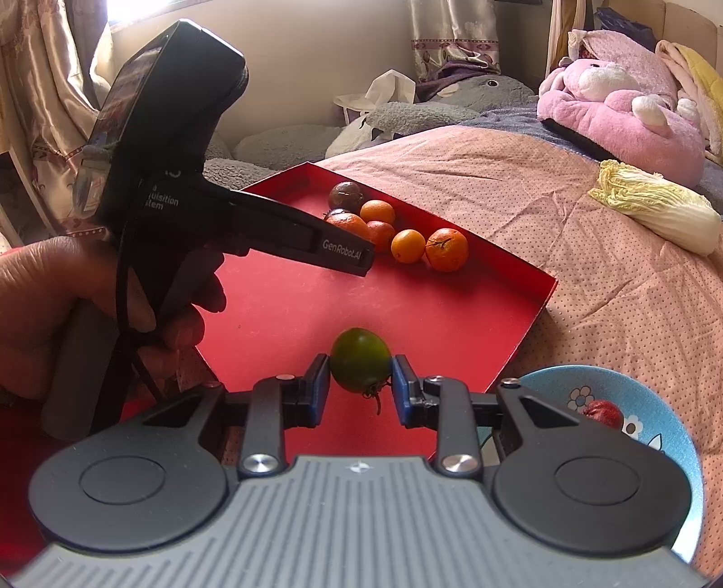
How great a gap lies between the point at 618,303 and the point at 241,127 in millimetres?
1268

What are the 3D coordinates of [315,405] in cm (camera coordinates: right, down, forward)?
(-1.3, 3.6, 9.6)

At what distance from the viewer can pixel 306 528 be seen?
0.041 m

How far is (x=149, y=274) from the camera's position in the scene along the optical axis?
4.82 inches

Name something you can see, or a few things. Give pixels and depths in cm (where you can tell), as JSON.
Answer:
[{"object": "blue bowl", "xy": [669, 434]}, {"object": "green tomato", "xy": [360, 360], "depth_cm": 13.4}]

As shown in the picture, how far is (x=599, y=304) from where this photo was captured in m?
0.258

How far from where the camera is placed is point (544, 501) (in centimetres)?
4.2

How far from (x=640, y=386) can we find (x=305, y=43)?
1.424 m

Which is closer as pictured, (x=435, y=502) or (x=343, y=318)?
(x=435, y=502)

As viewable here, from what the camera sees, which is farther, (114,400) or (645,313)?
(645,313)

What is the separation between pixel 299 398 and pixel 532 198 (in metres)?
0.391

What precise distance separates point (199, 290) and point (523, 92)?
1.405 metres

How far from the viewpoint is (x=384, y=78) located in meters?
1.090

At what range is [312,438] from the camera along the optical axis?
0.201m

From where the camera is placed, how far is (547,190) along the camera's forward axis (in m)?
0.390

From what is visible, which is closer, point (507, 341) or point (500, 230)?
point (507, 341)

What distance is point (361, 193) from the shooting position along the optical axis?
35.7 centimetres

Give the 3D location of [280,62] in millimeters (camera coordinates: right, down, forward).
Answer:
(-305, -849, 1067)
